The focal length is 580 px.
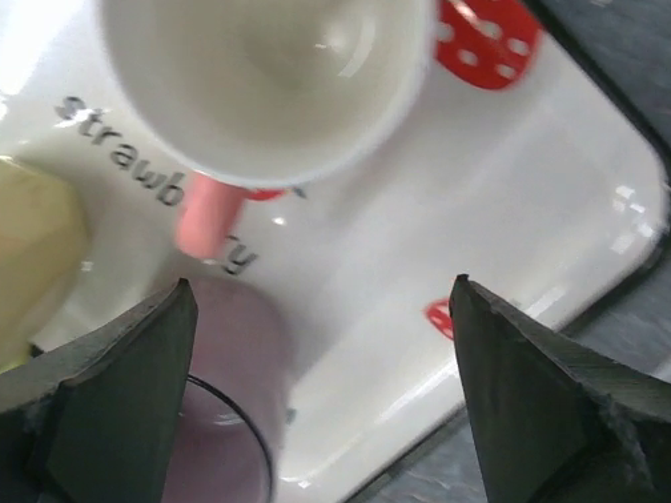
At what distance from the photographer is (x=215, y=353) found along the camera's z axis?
207mm

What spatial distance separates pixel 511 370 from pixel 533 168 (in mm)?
161

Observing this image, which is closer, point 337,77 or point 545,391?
point 545,391

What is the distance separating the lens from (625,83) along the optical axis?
0.763ft

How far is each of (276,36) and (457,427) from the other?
0.656ft

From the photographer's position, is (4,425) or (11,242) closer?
(4,425)

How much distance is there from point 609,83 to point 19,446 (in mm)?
228

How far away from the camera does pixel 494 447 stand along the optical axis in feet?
0.375

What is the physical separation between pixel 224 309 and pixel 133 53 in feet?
0.418

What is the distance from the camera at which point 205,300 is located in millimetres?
247

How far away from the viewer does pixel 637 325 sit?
0.890 feet

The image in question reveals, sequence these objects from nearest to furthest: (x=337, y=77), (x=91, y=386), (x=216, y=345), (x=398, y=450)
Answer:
(x=91, y=386), (x=216, y=345), (x=337, y=77), (x=398, y=450)

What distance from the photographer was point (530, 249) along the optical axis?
0.840 feet

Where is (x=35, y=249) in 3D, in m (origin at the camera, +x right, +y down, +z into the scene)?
(-0.107, -0.001, 0.202)

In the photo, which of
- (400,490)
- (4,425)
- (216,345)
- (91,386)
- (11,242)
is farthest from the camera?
(400,490)

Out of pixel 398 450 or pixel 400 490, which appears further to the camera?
pixel 400 490

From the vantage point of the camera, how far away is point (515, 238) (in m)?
0.255

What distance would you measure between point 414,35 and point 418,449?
0.214m

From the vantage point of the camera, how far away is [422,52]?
13.2 cm

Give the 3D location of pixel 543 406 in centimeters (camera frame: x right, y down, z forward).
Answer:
(3.2, 2.3, 8.8)

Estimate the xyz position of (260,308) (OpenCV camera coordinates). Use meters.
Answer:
(-0.035, 0.026, 0.266)

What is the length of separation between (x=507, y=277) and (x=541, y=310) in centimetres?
2.2

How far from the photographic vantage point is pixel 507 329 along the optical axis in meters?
0.107
